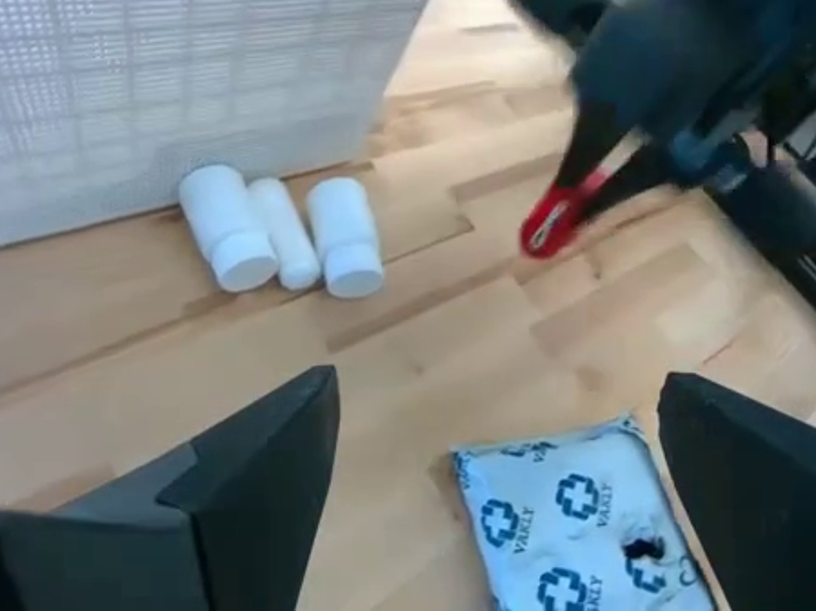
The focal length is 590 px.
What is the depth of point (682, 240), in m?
0.55
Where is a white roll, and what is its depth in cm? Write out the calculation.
Location: (266, 190)
Endpoints: (267, 179), (305, 287)
Apparent span = √((305 − 267)² + (287 − 179)²) = 114 px
Actual span ≈ 7.7 cm
Distance = focal length × actual span ÷ apparent span = 590 × 7.7 ÷ 114 = 39.9 cm
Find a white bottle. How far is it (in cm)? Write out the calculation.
Location: (229, 230)
Endpoints: (201, 167), (253, 288)
Apparent span = √((253 − 201)² + (288 − 167)²) = 132 px
Actual span ≈ 8.0 cm
Distance = focal length × actual span ÷ apparent span = 590 × 8.0 ÷ 132 = 35.8 cm
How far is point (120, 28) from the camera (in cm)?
24.9
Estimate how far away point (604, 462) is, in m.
0.34
